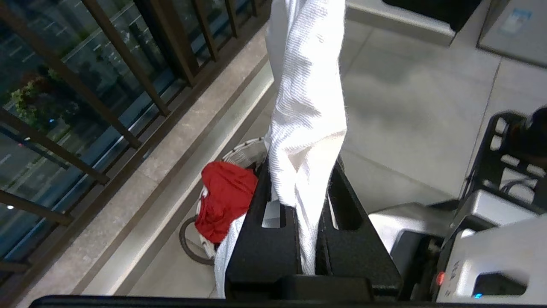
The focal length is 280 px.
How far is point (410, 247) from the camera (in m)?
0.719
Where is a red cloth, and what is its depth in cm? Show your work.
Position in the image: (230, 181)
Endpoints: (209, 240), (233, 165)
Size in pixels = √((233 - 209)² + (240 - 165)²) = 79 px
Physical size ≈ 19.9 cm
Distance = focal length · physical size / size in pixels = 280 · 19.9 / 79 = 70.5 cm
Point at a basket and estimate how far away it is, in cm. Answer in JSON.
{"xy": [248, 154], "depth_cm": 82.8}
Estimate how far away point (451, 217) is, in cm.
73.3
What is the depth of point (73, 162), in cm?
67.3
